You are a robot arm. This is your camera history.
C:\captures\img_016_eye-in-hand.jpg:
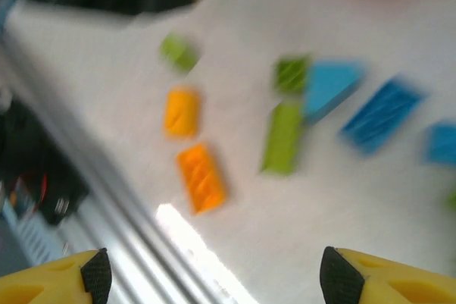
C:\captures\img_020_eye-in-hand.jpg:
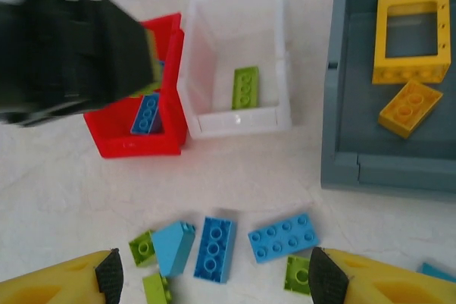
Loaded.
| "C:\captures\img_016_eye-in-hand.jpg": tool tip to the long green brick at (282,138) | 7.2 inches |
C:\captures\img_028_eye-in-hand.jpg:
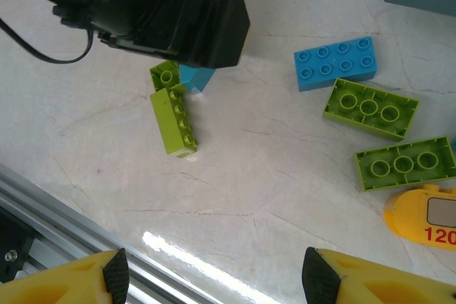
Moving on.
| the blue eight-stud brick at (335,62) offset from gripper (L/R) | right: 4.1 inches |
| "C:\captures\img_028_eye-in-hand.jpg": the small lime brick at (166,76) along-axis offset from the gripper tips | 9.6 inches |
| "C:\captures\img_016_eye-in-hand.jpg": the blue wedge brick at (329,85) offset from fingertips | right: 3.9 inches; up: 0.5 inches; forward: 7.3 inches |
